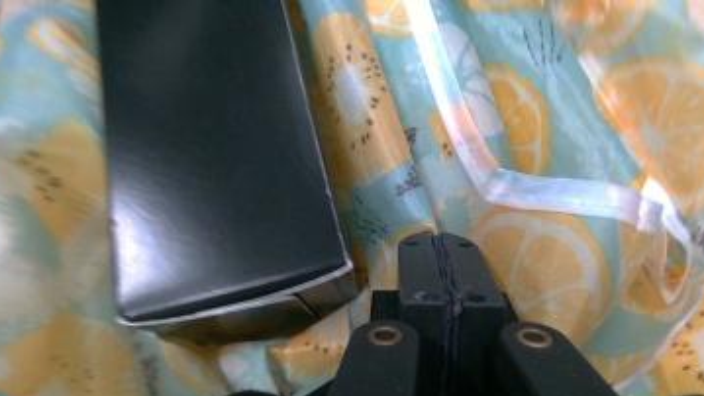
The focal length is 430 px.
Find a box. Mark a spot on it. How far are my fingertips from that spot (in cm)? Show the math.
Where the fingertips would meet: at (425, 260), depth ≈ 11.2 cm
Box: at (234, 265), depth ≈ 9.0 cm
Ahead = object depth − fingertip depth = 9.0 − 11.2 = -2.2 cm
Right of the fingertips ≈ -4.2 cm
Down from the fingertips ≈ 0.0 cm
Straight-line distance = √(ahead² + right² + down²) = √((-2.2)² + (-4.2)² + 0.0²) = 4.7 cm
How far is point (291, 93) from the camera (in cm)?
10.4
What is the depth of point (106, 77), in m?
0.10
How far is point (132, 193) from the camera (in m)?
0.10
